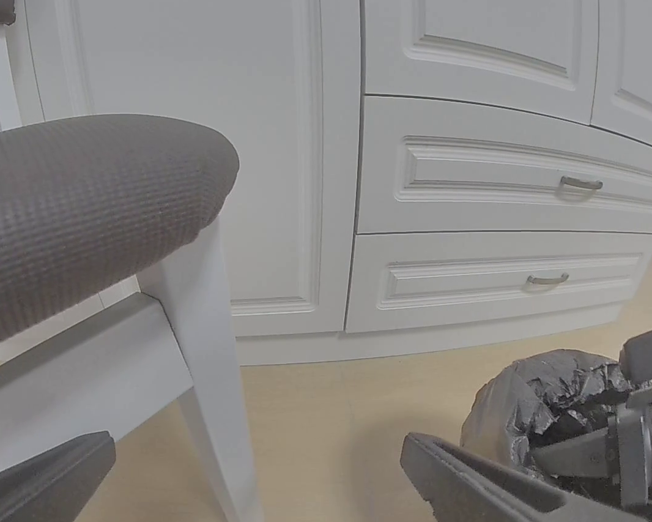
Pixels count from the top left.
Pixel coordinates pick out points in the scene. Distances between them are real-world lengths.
Query: How far would I have to move to get from pixel (152, 82) to pixel (348, 109) in a straight line?
Result: 233 millimetres
Query: How far would I have to move to get from pixel (284, 489) to pixel (101, 508) in a straight line?
Result: 260 millimetres
Query: How far would I have to move to get from pixel (194, 131) to pixel (436, 213) in a straight line?
Result: 428 millimetres
Query: From this vantage point, how far off is pixel (152, 82)?
Result: 305 millimetres
Query: Need to know the nearer one: pixel (194, 131) or pixel (101, 508).
Result: pixel (194, 131)
Query: Tell me which of pixel (436, 213) and pixel (284, 489) sits nearer to the lens.
Result: pixel (284, 489)
Query: Estimate the camera's range to pixel (466, 131).
Result: 409 millimetres
